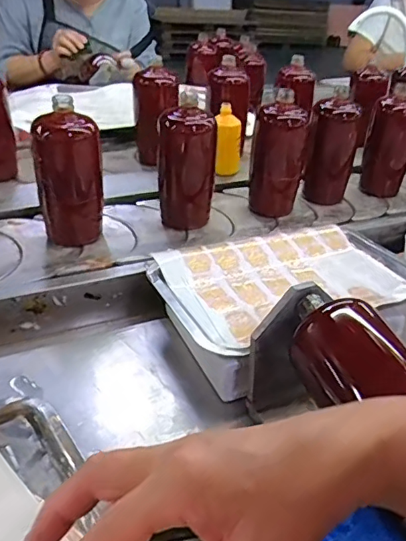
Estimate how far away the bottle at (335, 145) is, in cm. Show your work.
Edge pixels: (342, 86), (324, 205)
Actual size ≈ 21.4 cm
Apparent size = √((342 − 324)² + (205 − 86)²) = 120 px
Focal length ≈ 510 px
Distance from the camera = focal length × actual size / apparent size = 510 × 21.4 / 120 = 91.0 cm
